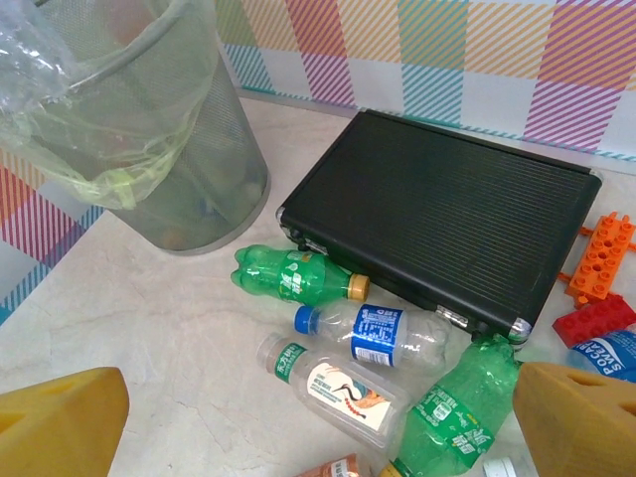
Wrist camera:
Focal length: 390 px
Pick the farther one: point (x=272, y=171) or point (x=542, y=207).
point (x=272, y=171)
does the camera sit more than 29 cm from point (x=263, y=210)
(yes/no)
yes
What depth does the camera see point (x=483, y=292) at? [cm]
35.9 cm
